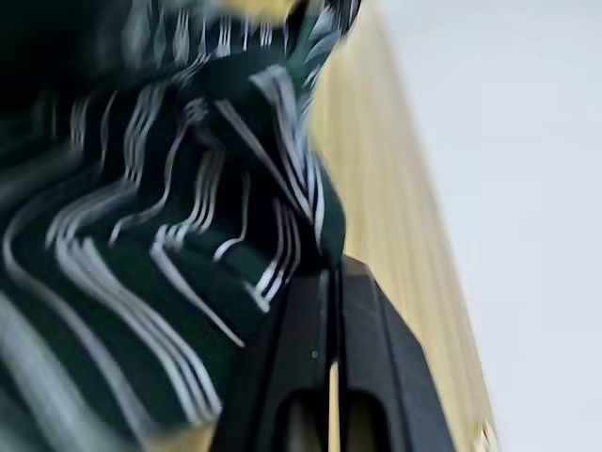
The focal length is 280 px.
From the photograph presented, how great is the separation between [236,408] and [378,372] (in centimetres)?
2.9

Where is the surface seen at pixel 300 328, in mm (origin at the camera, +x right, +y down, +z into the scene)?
(-2, 20, 66)

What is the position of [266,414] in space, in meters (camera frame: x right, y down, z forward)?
(-0.008, 0.033, 0.054)

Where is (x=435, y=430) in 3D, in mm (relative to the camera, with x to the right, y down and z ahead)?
(22, 33, 50)

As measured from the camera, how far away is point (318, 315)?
6.8 centimetres

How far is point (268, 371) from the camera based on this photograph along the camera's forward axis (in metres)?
0.060

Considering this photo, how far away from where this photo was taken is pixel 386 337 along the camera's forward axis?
0.064 m

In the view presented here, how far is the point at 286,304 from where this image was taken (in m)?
0.070

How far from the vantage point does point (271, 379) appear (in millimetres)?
59

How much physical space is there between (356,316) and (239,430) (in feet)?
0.107

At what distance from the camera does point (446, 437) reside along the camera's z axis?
49 mm

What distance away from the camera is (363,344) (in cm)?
6.2

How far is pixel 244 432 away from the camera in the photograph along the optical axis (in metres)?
0.052

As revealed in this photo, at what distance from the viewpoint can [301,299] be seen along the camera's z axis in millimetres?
72
